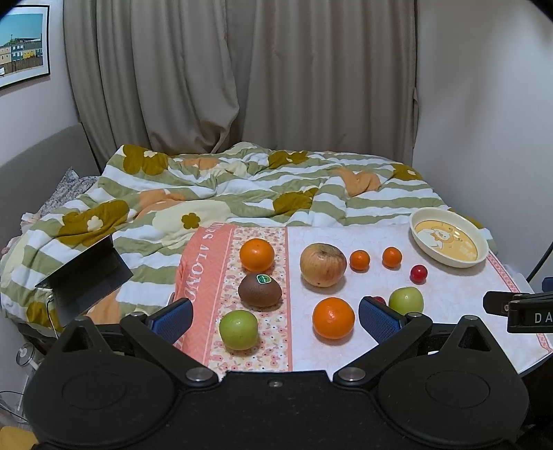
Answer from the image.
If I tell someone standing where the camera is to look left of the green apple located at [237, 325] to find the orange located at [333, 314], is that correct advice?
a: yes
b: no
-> b
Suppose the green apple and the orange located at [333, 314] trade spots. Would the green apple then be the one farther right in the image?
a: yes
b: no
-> a
